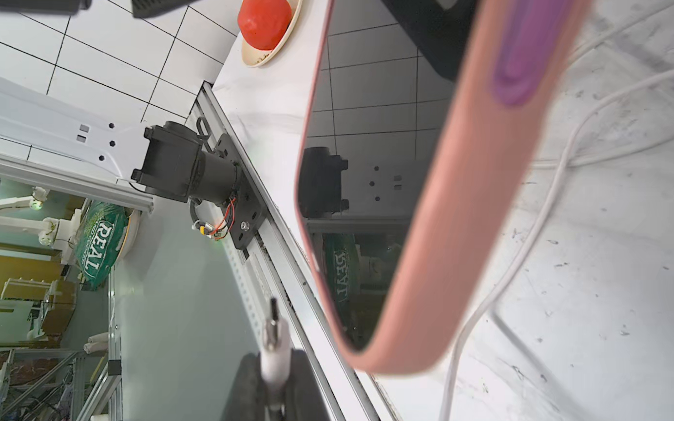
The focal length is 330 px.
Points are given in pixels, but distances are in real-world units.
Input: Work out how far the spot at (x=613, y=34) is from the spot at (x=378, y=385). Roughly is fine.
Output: About 0.26 meters
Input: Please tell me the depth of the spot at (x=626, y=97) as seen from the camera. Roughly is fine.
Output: About 0.21 meters
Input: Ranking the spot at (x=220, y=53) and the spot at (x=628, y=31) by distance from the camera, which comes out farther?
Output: The spot at (x=220, y=53)
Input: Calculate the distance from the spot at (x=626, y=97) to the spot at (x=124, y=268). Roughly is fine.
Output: About 0.92 meters
